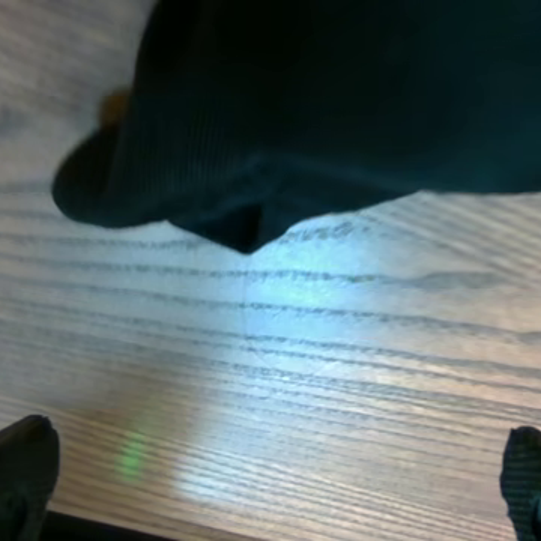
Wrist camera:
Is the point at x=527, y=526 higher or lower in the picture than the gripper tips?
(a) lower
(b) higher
a

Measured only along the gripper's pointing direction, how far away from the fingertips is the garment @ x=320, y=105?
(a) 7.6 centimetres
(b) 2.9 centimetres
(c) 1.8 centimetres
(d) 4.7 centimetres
d

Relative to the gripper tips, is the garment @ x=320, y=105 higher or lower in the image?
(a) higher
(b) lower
a

